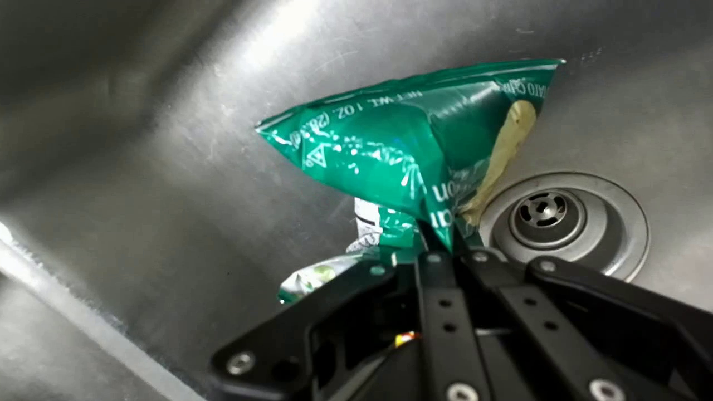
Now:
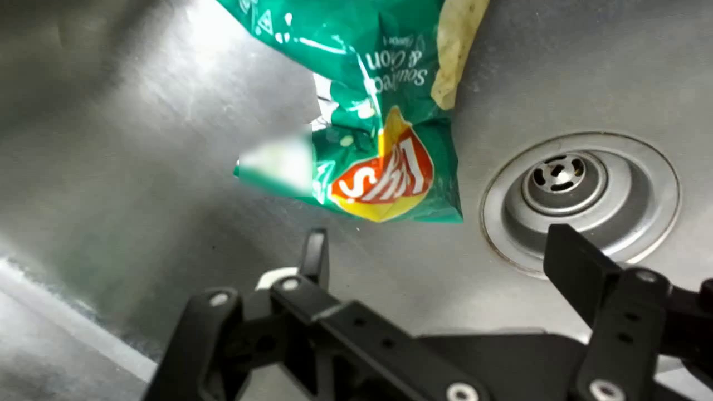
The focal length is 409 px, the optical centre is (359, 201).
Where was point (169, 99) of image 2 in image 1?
[195, 141]
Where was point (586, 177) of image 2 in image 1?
[568, 214]
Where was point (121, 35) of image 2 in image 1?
[159, 88]
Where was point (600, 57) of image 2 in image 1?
[569, 109]
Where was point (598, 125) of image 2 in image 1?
[571, 167]
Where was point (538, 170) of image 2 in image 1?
[524, 207]
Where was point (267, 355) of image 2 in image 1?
on the gripper
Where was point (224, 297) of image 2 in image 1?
on the gripper
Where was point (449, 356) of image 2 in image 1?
on the gripper
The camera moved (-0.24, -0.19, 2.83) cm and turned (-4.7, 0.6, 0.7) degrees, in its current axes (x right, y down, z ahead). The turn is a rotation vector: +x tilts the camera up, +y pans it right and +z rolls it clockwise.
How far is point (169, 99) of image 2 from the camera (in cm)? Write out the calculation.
Match in image 1: (195, 141)
Lens distortion: small
Corrected for the turn = (195, 141) rotated by (4.7, -0.6, -0.7) degrees = (186, 108)
Shift in x = 186 - 169 = 17 px
Pixels from centre = 186 - 359 = -173 px
Depth = (focal length × move right - pixels from centre × move ahead) / shift = (409 × (-0.24) - (-173) × 2.83) / 17 = (-98.16 - (-489.59)) / 17 = 391.43 / 17 = 23.0 cm
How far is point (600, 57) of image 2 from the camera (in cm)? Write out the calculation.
Match in image 1: (569, 109)
Lens distortion: small
Corrected for the turn = (569, 109) rotated by (4.7, -0.6, -0.7) degrees = (567, 71)
Shift in x = 567 - 600 = -33 px
Pixels from centre = 567 - 359 = 208 px
Depth = (focal length × move right - pixels from centre × move ahead) / shift = (409 × (-0.24) - 208 × 2.83) / (-33) = (-98.16 - 588.64) / (-33) = -686.8 / (-33) = 20.8 cm
